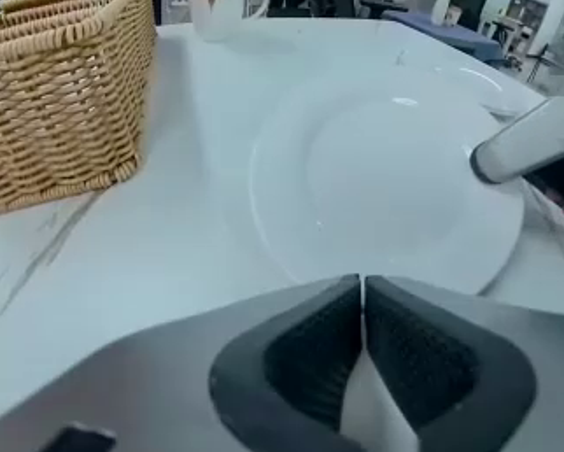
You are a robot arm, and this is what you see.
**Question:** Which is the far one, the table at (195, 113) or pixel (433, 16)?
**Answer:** Probably pixel (433, 16).

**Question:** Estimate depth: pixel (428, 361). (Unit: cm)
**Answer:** Close to 7.4 cm.

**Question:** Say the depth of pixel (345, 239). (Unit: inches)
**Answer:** Estimated at 5.5 in.

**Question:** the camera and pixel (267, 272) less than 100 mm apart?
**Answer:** No.

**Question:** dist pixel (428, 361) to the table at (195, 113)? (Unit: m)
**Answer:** It's about 0.223 m.

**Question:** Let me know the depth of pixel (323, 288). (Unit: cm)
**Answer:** Looks like 10.7 cm.

